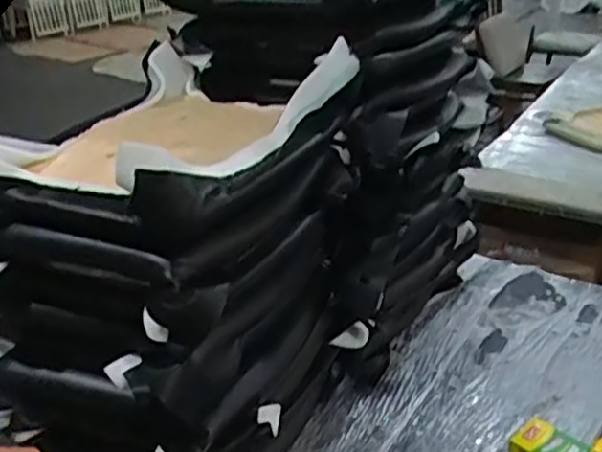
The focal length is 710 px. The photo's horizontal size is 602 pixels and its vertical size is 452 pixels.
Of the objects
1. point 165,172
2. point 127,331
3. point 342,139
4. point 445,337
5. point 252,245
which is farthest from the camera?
point 445,337

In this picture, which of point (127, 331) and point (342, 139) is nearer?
point (127, 331)

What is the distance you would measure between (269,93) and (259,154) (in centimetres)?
34.3

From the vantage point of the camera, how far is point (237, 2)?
1236 millimetres

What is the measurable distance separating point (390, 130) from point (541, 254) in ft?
5.88

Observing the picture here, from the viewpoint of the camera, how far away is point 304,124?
1.08 metres

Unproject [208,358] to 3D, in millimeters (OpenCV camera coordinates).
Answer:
(-131, 186, 992)

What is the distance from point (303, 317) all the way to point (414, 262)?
346mm

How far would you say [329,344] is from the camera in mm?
1369

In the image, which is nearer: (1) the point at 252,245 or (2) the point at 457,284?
(1) the point at 252,245

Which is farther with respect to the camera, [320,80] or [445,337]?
[445,337]

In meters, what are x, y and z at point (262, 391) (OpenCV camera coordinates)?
(-0.063, 0.272, 1.163)

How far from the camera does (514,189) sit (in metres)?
2.30

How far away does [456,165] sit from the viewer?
5.797 ft

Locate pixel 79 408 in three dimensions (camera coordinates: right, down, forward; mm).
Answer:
(-345, 285, 1100)

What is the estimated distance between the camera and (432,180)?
1375 millimetres

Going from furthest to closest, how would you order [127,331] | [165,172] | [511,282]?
[511,282] > [127,331] > [165,172]

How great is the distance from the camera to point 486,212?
2464 mm

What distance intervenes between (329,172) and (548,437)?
56.4cm

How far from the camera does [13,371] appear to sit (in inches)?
43.98

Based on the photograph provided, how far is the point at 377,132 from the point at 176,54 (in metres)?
0.40

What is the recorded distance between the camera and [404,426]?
4.254 feet

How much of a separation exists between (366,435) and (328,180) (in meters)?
0.47
